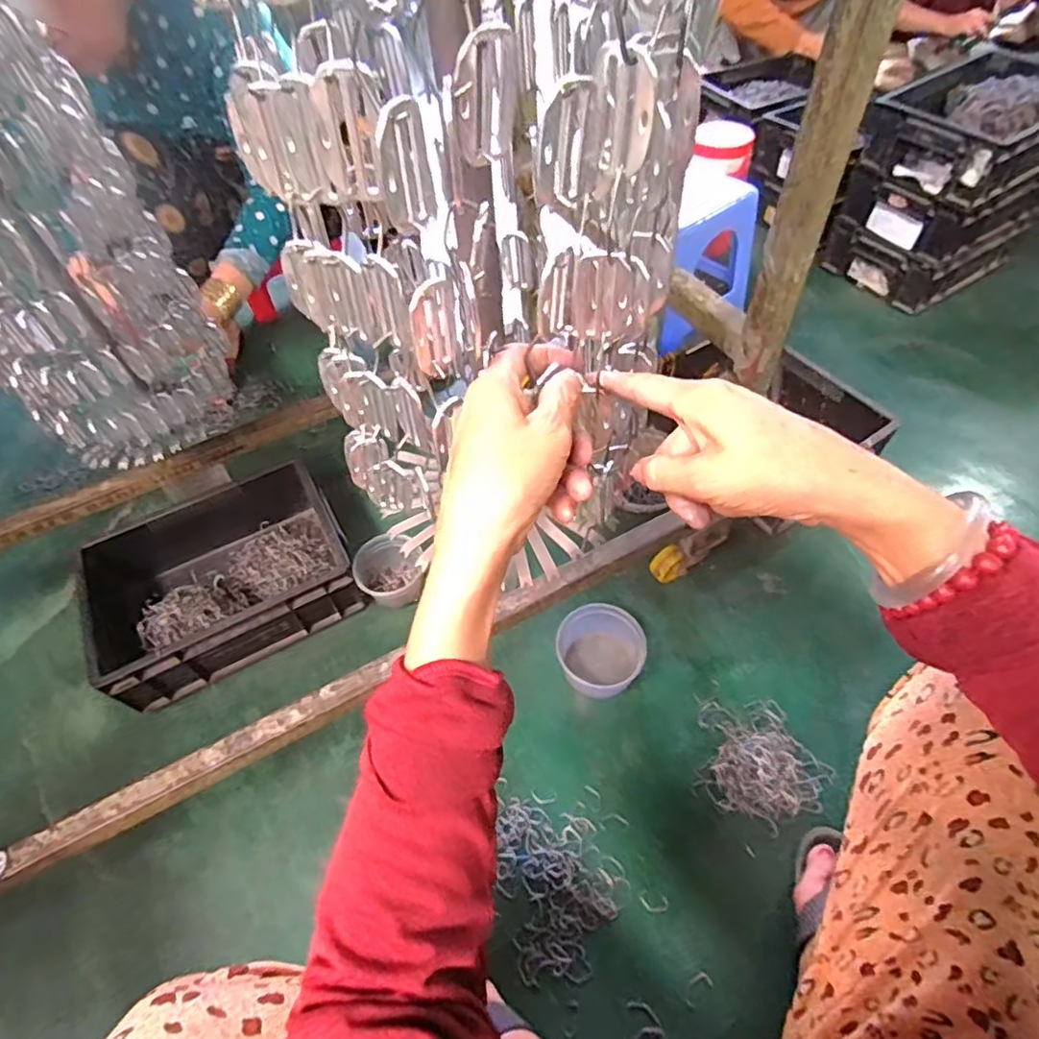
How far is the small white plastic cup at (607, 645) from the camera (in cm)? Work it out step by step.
Opposite edges: (601, 603), (601, 699)
True size ~ 12.8 cm
Apparent size = 699 - 603 = 96 px
Focal length ~ 610 px
Depth = focal length * true size / apparent size = 610 * 12.8 / 96 = 81.3 cm
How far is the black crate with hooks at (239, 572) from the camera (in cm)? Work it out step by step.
Opposite edges: (84, 643), (344, 533)
True size ~ 41.1 cm
Apparent size = sqrt((344 - 84)**2 + (643 - 533)**2) = 282 px
Depth = focal length * true size / apparent size = 610 * 41.1 / 282 = 88.9 cm
